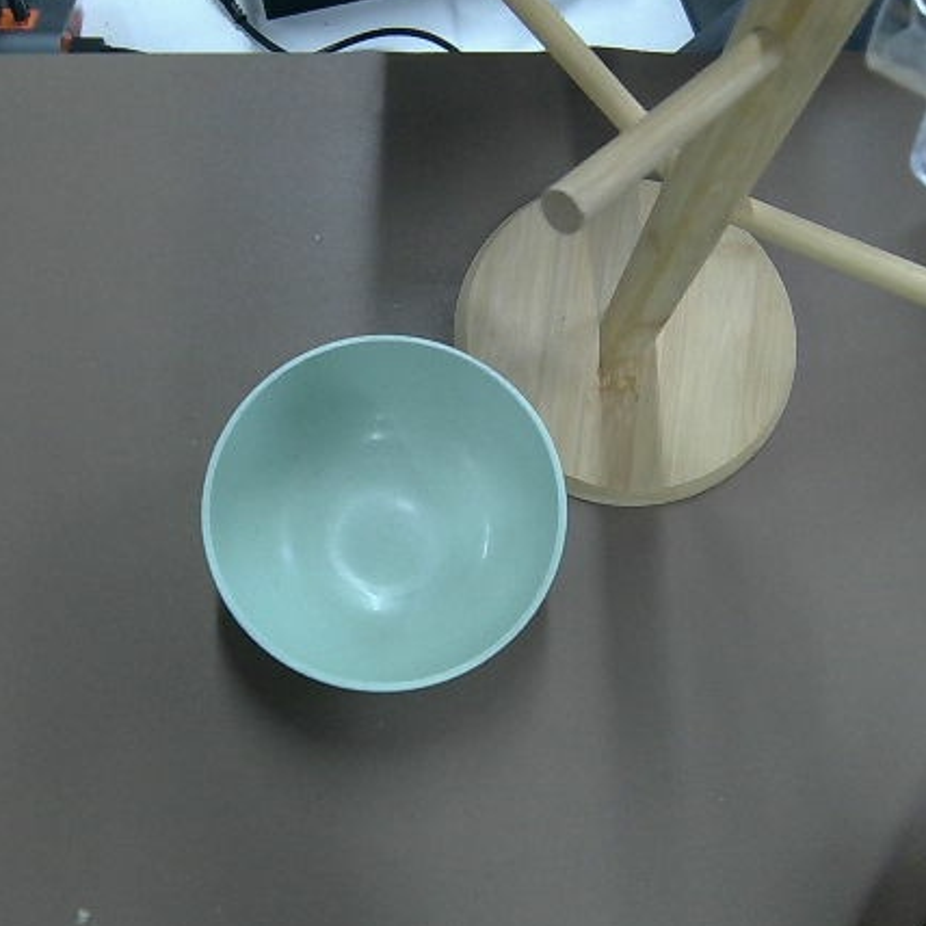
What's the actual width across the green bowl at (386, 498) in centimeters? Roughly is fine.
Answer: 13 cm
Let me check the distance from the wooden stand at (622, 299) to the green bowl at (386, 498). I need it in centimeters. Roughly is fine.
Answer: 13 cm
